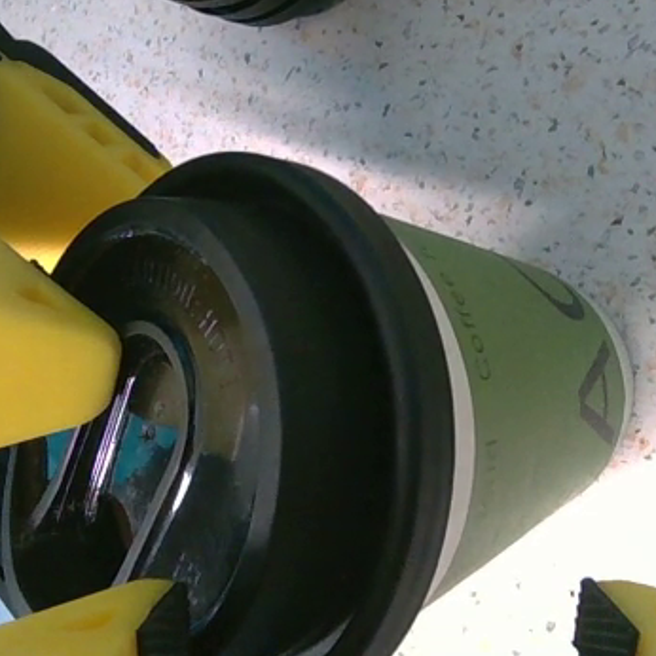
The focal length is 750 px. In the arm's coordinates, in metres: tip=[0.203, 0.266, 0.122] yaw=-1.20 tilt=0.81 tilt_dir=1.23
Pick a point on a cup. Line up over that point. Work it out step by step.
Cup: pixel (522, 393)
Spot straight below the gripper: (383, 617)
Offset right in the picture ≈ -0.002 m
Offset up in the picture ≈ 0.026 m
Picture right, in the arm's axes = (cos(yaw), sin(yaw)) = (cos(-1.20), sin(-1.20)) = (0.362, -0.932)
Picture up, in the arm's axes = (-sin(yaw), cos(yaw)) = (0.932, 0.362)
Move = offset right · picture right + offset up · picture up = -0.002 · (0.362, -0.932) + 0.026 · (0.932, 0.362) = (0.024, 0.011) m
Target = tip + move = (0.203, 0.266) + (0.024, 0.011) = (0.227, 0.277) m
Length of the move = √(0.024² + 0.011²) = 0.026 m
Lined up already (within 0.02 m)? 0.026 ≥ 0.02, so no
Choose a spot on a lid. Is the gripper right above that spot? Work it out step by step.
Lid: pixel (277, 448)
Spot straight below the gripper: (383, 617)
Offset right in the picture ≈ -0.004 m
Offset up in the picture ≈ 0.022 m
Picture right, in the arm's axes = (cos(yaw), sin(yaw)) = (cos(-1.20), sin(-1.20)) = (0.362, -0.932)
Picture up, in the arm's axes = (-sin(yaw), cos(yaw)) = (0.932, 0.362)
Move = offset right · picture right + offset up · picture up = -0.004 · (0.362, -0.932) + 0.022 · (0.932, 0.362) = (0.019, 0.012) m
Target = tip + move = (0.203, 0.266) + (0.019, 0.012) = (0.222, 0.278) m
Length of the move = √(0.019² + 0.012²) = 0.022 m
Lined up (within 0.02 m)? 0.022 ≥ 0.02, so no
